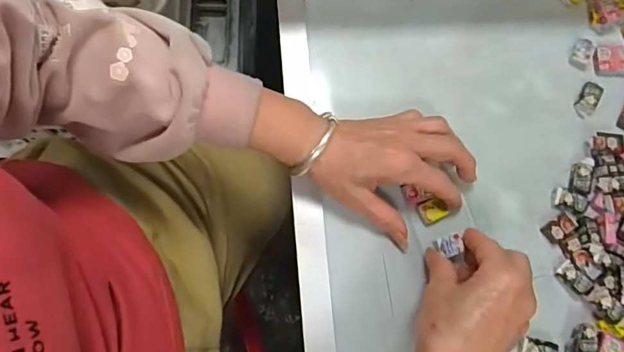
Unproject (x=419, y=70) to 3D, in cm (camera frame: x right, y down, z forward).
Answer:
(9.8, -9.6, 43.4)

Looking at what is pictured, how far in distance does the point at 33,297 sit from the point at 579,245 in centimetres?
39.2

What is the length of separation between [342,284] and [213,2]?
1.614 ft

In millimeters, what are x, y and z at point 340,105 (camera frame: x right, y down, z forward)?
(26, -63, 424)

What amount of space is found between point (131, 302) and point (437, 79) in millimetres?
316

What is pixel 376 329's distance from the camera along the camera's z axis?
0.380 meters

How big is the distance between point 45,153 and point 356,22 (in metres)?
0.304

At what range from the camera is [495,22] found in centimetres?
45.7

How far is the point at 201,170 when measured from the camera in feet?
1.603

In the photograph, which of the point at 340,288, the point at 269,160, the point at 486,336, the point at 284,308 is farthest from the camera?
the point at 284,308

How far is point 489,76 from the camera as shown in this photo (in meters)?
0.438

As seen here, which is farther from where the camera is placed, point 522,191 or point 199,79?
point 522,191

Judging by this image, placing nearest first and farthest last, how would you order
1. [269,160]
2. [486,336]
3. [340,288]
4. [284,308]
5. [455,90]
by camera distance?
[486,336] → [340,288] → [455,90] → [269,160] → [284,308]

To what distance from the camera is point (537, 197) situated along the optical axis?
41.2 cm

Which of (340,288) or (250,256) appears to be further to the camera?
(250,256)

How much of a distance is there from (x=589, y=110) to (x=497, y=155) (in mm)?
97

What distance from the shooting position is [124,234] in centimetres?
37.8

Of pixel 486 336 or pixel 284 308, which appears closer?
pixel 486 336

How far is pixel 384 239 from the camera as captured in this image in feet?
1.297

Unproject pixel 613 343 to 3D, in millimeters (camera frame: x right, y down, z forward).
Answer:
(235, 131, 372)

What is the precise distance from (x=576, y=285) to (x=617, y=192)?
8.8 centimetres

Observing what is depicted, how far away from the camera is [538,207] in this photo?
410mm

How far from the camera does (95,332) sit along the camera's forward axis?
28.6 cm
